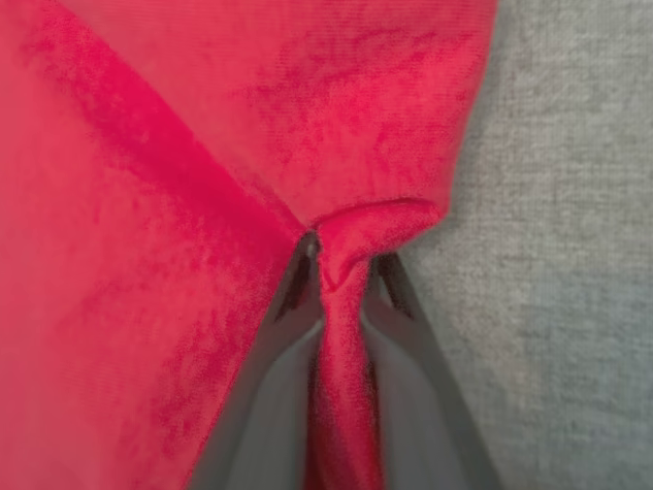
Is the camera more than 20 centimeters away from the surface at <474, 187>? No.
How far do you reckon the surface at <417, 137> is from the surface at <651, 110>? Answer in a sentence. The distance from the surface at <417, 137> to the surface at <651, 110> is 3.8 centimeters.
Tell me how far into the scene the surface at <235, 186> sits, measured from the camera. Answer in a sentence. The surface at <235, 186> appears at a camera distance of 10.3 centimeters.
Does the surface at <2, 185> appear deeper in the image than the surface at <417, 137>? Yes.
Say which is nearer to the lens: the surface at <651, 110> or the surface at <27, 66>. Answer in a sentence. The surface at <651, 110> and the surface at <27, 66> differ in depth, and the closer of them is the surface at <651, 110>.
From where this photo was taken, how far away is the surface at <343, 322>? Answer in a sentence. Relative to the camera, the surface at <343, 322> sits at a depth of 8.1 centimeters.
